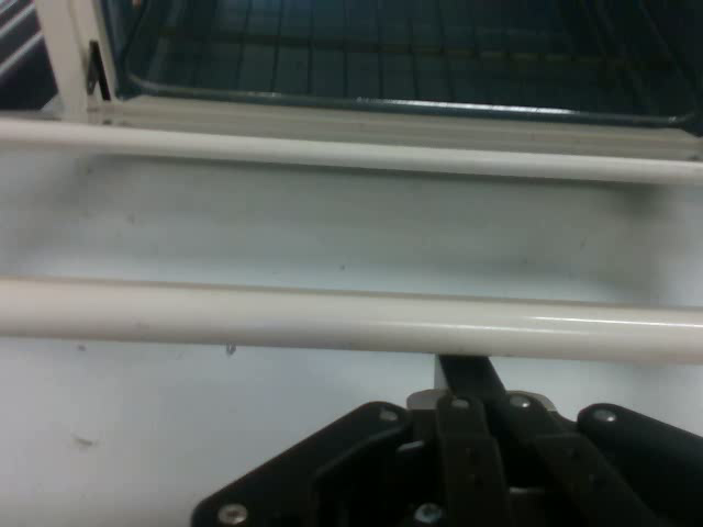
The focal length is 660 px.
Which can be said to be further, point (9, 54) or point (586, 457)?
point (9, 54)

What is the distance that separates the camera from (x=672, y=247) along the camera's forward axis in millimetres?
438

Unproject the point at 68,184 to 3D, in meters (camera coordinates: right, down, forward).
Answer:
(-0.181, -0.050, 0.427)

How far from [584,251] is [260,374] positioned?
22.3 centimetres

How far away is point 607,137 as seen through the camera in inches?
15.80

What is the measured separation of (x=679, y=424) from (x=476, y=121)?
20.0 cm

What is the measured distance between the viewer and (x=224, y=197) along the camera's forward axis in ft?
1.418

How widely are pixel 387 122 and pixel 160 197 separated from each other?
15.3 cm

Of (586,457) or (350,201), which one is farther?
(350,201)

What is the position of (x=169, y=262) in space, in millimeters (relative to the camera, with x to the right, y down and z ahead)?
(-107, 0, 391)

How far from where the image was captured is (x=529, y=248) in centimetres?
42.6

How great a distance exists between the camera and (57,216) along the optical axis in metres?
0.408

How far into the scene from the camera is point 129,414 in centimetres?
32.6

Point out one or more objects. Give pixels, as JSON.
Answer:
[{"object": "handle", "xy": [330, 314]}]

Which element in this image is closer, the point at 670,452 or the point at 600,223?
the point at 670,452

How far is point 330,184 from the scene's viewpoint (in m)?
0.449

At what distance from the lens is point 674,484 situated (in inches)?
4.85

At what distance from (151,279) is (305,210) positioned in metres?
0.108
